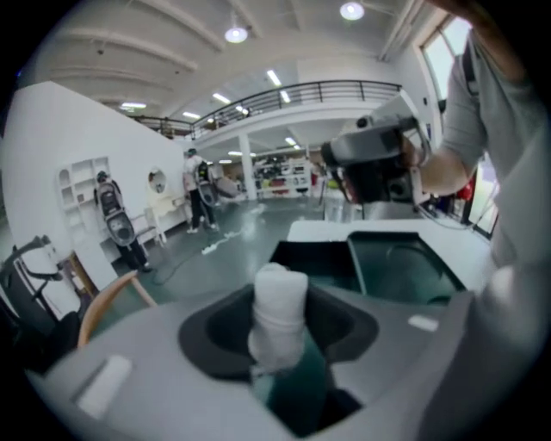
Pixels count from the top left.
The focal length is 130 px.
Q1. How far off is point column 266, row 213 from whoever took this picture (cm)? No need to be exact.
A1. 302 centimeters

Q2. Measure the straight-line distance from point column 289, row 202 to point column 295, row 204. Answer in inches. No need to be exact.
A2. 13 inches

